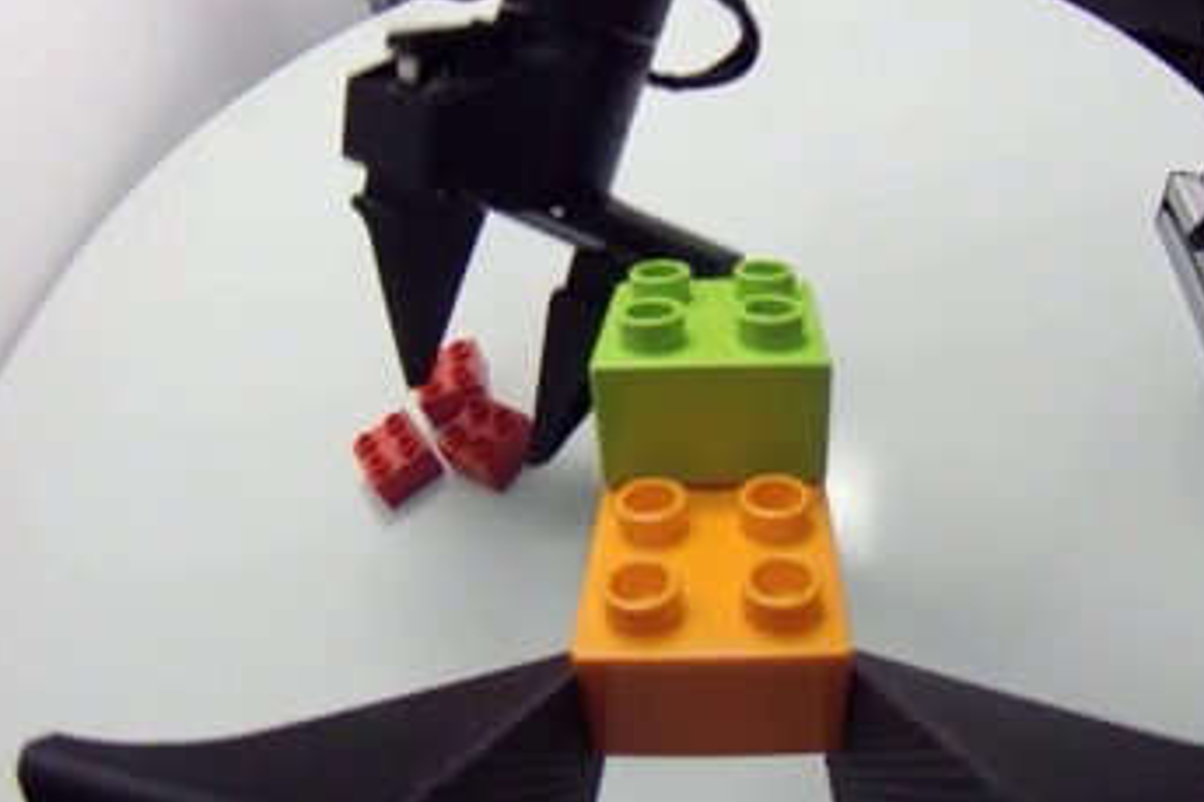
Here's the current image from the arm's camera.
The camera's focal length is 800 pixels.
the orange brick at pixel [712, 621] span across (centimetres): 3.1
